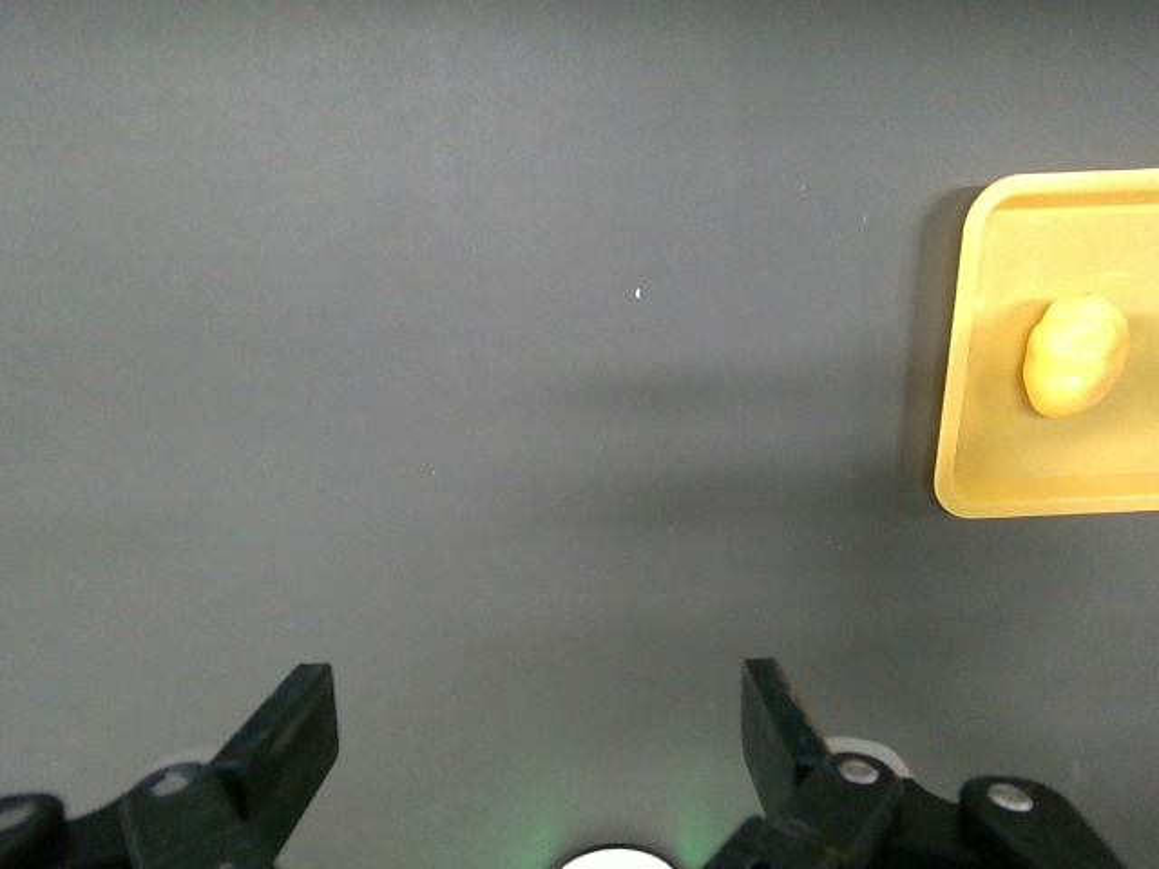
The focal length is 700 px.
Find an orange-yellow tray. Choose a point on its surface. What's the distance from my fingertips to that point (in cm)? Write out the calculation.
Where the fingertips would meet: pixel (541, 707), depth ≈ 16.4 cm
Orange-yellow tray: pixel (1060, 234), depth ≈ 52.6 cm
Forward = object depth − fingertip depth = 52.6 − 16.4 = 36.2 cm
Right of the fingertips ≈ 37.0 cm
Down from the fingertips ≈ -22.0 cm
Straight-line distance = √(forward² + right² + down²) = √(36.2² + 37.0² + (-22.0)²) = 56.2 cm
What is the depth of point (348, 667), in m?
0.636
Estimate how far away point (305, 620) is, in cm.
62.1
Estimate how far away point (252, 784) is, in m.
0.115
